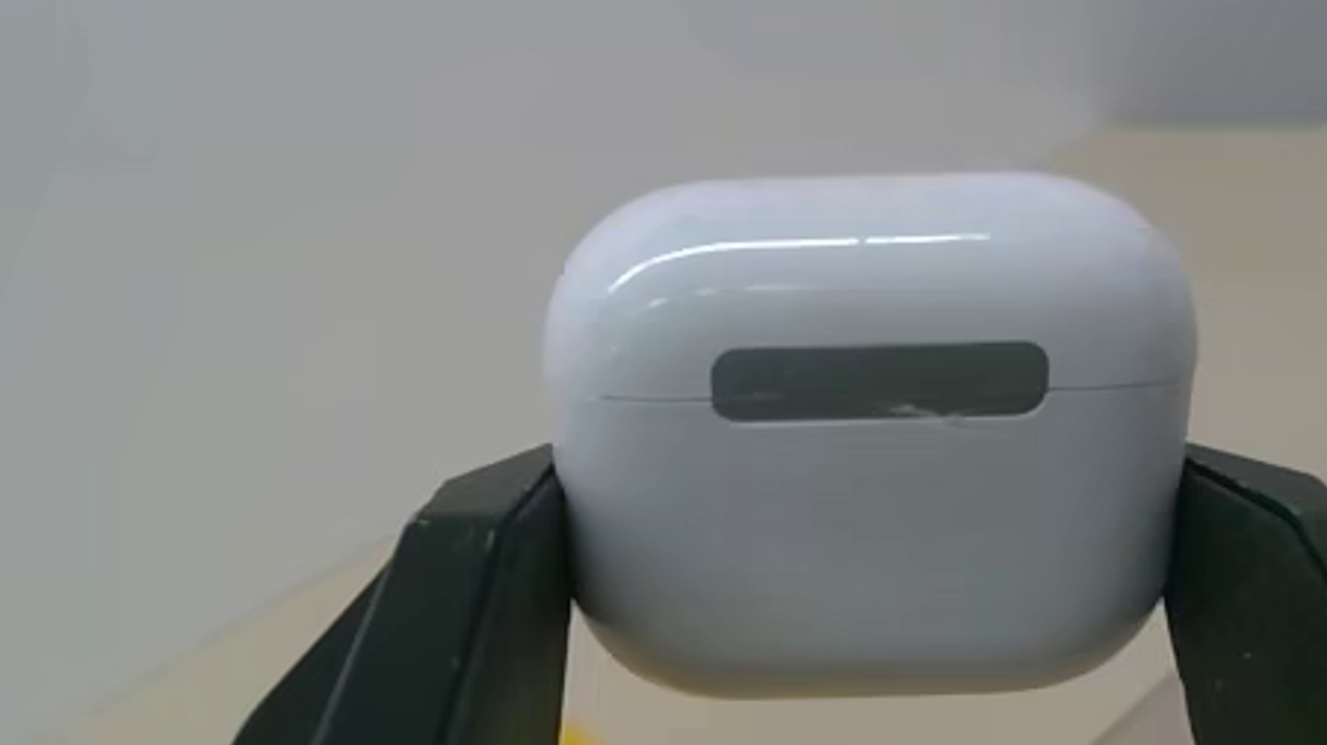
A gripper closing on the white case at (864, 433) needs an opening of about 0.048 m.
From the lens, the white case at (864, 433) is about 0.085 m away.
